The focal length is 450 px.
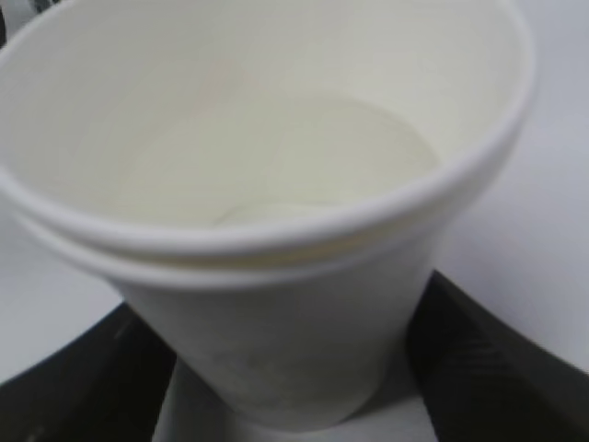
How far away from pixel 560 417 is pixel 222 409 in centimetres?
9.3

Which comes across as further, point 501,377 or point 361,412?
point 361,412

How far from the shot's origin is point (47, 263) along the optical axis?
0.554 feet

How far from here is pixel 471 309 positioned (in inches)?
3.74

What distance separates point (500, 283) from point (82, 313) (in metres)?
0.137

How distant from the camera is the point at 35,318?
15.4 centimetres

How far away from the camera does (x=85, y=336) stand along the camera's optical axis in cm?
8.7

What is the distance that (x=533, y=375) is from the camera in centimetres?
7.3

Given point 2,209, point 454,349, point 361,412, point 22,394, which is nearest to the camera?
point 22,394

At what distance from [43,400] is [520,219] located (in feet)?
0.482

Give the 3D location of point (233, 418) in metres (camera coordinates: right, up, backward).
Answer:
(-0.018, -0.060, -0.127)

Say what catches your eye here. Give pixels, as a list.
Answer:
- cup (277,305)

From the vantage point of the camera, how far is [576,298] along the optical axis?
137mm

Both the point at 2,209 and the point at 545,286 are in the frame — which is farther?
the point at 2,209

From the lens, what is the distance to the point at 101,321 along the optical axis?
0.302ft

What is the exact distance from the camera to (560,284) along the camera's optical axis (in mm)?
140

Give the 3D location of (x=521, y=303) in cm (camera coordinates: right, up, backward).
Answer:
(6.8, -3.0, -13.8)

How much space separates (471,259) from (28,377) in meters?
0.126
